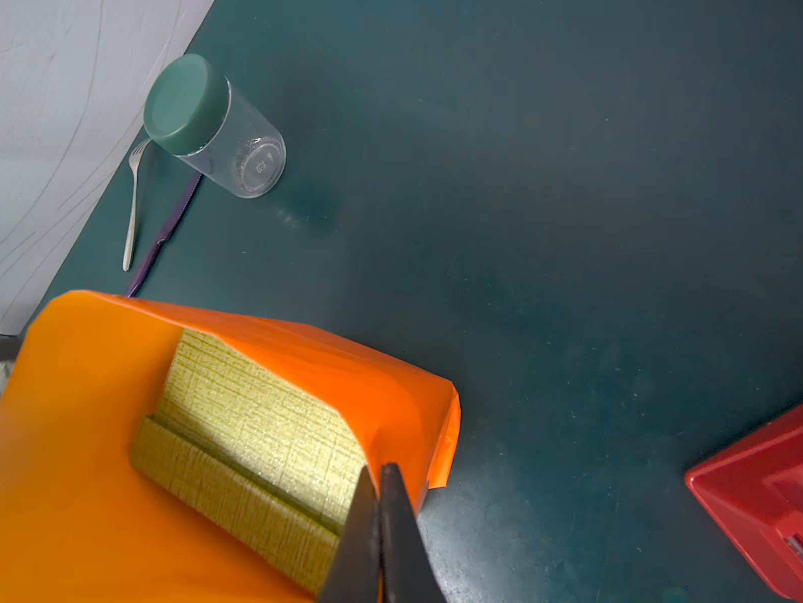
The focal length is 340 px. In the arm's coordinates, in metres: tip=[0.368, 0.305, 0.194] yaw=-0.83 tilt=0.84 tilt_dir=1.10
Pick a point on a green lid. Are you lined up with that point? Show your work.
Green lid: at (187, 101)
Going straight down, the gripper lands at: (458, 442)
Error right in the image ≈ -0.196 m
Error up in the image ≈ 0.257 m
Image right, in the arm's axes = (cos(yaw), sin(yaw)) = (cos(-0.83), sin(-0.83)) = (0.675, -0.738)
Image up, in the arm's axes = (-sin(yaw), cos(yaw)) = (0.738, 0.675)
Move = error right * image right + error up * image up = -0.196 * (0.675, -0.738) + 0.257 * (0.738, 0.675) = (0.057, 0.318) m
New position = tip + move = (0.368, 0.305) + (0.057, 0.318) = (0.425, 0.623) m
Length of the move = sqrt(0.057^2 + 0.318^2) = 0.323 m
Lined up (within 0.02 m)? 0.323 >= 0.02, so no
